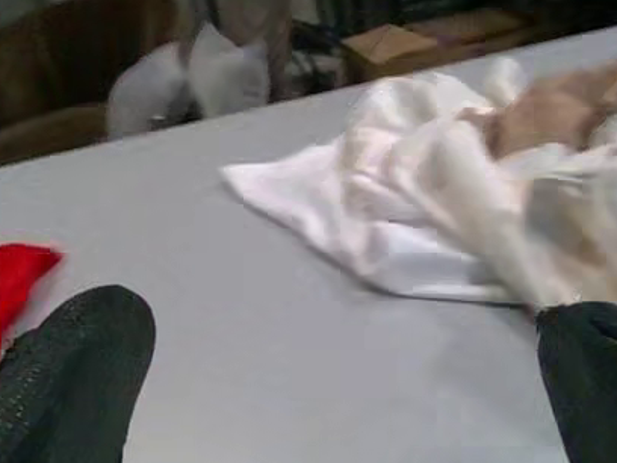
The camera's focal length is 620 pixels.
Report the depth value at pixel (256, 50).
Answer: 1302 millimeters
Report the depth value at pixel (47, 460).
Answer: 63 millimeters
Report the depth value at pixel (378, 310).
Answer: 349 millimeters
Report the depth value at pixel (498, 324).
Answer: 322 millimeters
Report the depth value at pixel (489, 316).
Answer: 330 millimeters
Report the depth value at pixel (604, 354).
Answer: 80 millimeters
